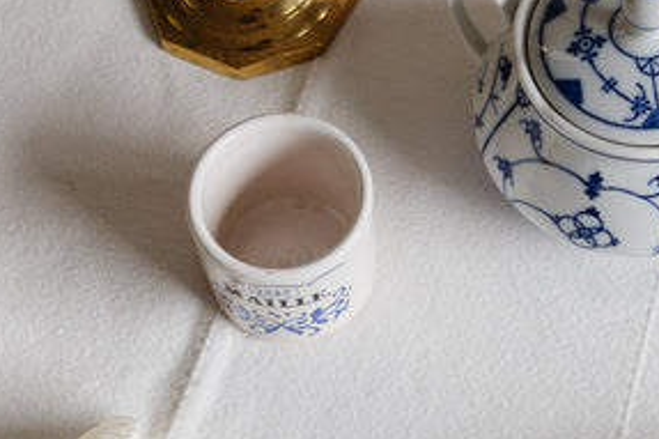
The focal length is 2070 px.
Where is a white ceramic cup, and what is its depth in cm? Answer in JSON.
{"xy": [285, 226], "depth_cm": 76.5}
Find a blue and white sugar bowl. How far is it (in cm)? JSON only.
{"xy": [628, 97], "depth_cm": 69.9}
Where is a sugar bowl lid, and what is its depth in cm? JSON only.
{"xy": [641, 44], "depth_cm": 69.8}
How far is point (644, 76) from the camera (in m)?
0.699
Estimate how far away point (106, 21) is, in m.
0.827
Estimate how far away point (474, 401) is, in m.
0.754
